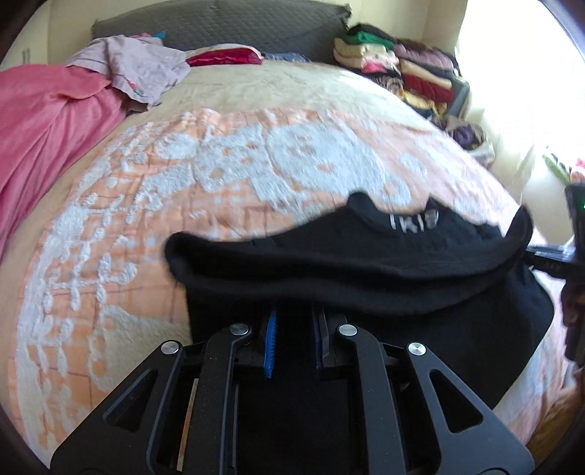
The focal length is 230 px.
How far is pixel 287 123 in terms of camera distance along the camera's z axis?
1.277 feet

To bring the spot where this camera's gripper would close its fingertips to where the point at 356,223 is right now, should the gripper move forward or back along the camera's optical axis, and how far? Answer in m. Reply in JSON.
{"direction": "forward", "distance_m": 0.076}

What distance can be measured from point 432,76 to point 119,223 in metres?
1.946

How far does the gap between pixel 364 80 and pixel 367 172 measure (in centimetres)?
103.5

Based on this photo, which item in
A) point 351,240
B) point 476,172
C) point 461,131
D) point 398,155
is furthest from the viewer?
point 461,131

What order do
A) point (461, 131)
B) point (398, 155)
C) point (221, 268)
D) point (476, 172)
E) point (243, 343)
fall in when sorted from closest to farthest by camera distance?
point (243, 343), point (221, 268), point (398, 155), point (476, 172), point (461, 131)

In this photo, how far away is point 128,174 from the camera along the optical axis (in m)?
0.241

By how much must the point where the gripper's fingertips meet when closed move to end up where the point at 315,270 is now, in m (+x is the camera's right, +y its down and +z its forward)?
(0.014, -0.013, 0.003)

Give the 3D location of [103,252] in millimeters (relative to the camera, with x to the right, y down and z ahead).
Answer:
(-183, 19, 162)

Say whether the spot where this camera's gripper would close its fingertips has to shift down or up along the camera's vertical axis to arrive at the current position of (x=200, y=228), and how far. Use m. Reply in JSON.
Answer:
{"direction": "up", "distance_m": 0.039}

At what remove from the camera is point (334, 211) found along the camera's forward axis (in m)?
0.210

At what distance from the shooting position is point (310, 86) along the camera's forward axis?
67.9 cm

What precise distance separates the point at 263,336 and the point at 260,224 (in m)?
0.144

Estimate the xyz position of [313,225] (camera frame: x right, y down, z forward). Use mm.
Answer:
(19, -7, 201)

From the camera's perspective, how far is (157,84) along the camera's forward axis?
0.474 m

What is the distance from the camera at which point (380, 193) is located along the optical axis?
282 millimetres

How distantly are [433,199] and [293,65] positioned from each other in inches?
48.36

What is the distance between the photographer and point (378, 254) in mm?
194

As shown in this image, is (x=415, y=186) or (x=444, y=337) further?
(x=415, y=186)

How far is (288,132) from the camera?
1.194 feet

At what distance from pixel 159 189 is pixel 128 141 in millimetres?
198

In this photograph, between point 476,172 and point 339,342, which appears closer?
point 339,342

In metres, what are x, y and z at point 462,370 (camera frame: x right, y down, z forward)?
(0.150, 0.121, 0.127)

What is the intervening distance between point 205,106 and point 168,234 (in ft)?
1.377

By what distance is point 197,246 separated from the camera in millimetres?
149

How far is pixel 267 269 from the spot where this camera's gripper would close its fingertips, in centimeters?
2.0

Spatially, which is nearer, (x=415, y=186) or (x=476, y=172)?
(x=415, y=186)
